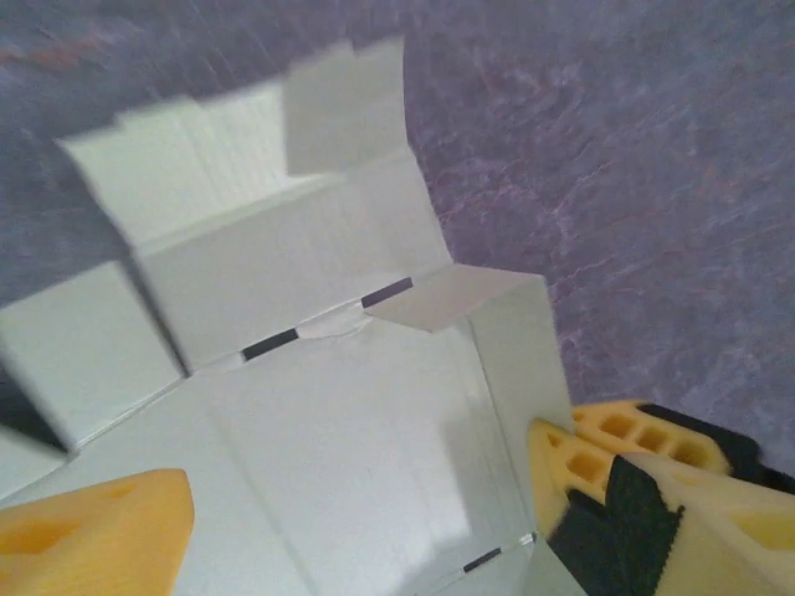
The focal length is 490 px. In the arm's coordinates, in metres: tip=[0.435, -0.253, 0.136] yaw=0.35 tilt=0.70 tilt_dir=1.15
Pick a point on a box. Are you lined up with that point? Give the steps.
Box: at (345, 421)
Where the gripper would land, going straight down: (262, 400)
Error right in the picture ≈ 0.032 m
Error up in the picture ≈ -0.011 m
Picture right, in the arm's axes = (cos(yaw), sin(yaw)) = (cos(0.35), sin(0.35)) = (0.939, 0.343)
Picture up, in the arm's axes = (-sin(yaw), cos(yaw)) = (-0.343, 0.939)
Move = error right × picture right + error up × picture up = 0.032 × (0.939, 0.343) + (-0.011) × (-0.343, 0.939) = (0.034, 0.001) m
New position = tip + move = (0.435, -0.253) + (0.034, 0.001) = (0.469, -0.252) m
Distance to move = √(0.034² + 0.001²) = 0.034 m
Lined up (within 0.02 m)? 0.034 ≥ 0.02, so no
